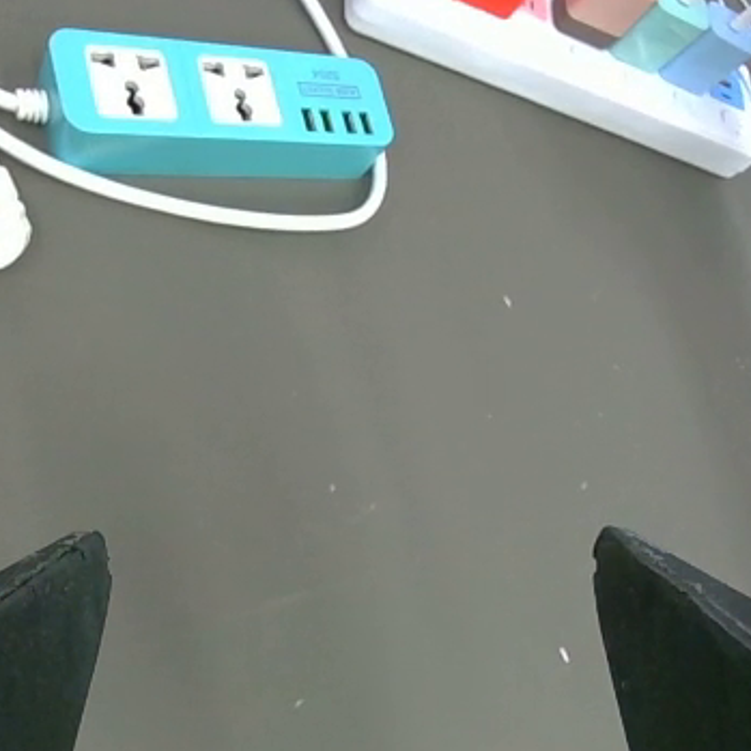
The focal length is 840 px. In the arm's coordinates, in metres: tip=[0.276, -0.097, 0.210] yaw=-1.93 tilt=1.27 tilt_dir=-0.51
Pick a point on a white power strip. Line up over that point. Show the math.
White power strip: pixel (519, 54)
Spot straight below the gripper: (123, 660)
Error right in the picture ≈ 0.181 m
Error up in the picture ≈ 0.339 m
Picture right, in the arm's axes = (cos(yaw), sin(yaw)) = (cos(-1.93), sin(-1.93)) = (-0.352, -0.936)
Picture up, in the arm's axes = (-sin(yaw), cos(yaw)) = (0.936, -0.352)
Move = error right · picture right + error up · picture up = 0.181 · (-0.352, -0.936) + 0.339 · (0.936, -0.352) = (0.254, -0.289) m
New position = tip + move = (0.276, -0.097) + (0.254, -0.289) = (0.530, -0.386) m
Length of the move = √(0.254² + (-0.289)²) = 0.385 m
Lined up before the move (within 0.02 m)? 0.385 ≥ 0.02, so no
